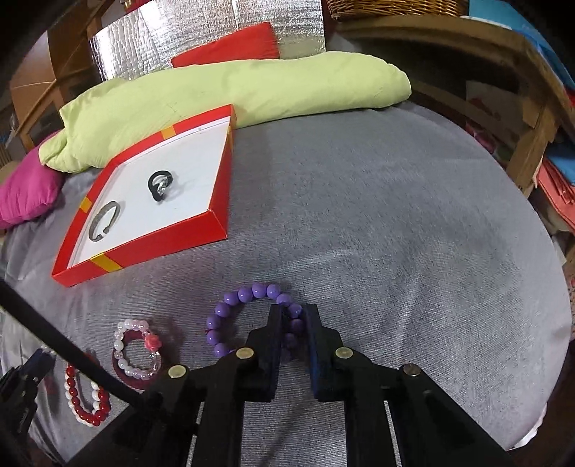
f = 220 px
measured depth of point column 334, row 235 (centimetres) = 16.0
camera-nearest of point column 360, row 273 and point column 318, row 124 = point column 360, row 273
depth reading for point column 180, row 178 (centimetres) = 22.4
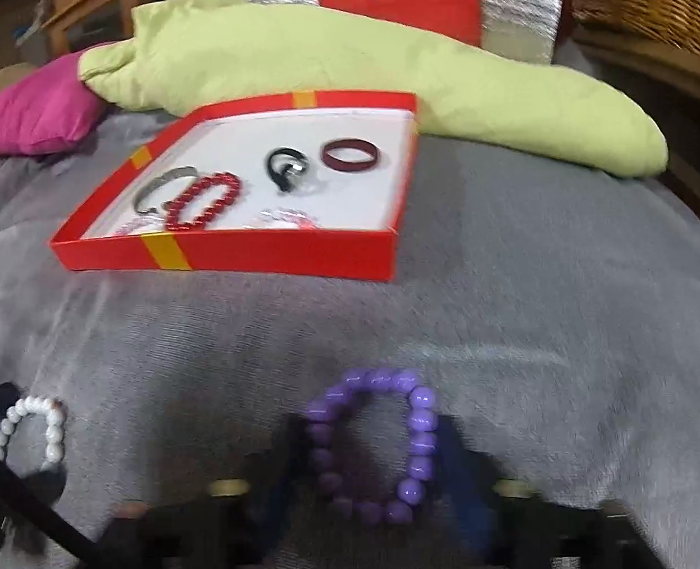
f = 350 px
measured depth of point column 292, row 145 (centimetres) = 29.1
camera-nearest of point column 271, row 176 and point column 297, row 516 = point column 297, row 516
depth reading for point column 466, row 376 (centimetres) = 13.3
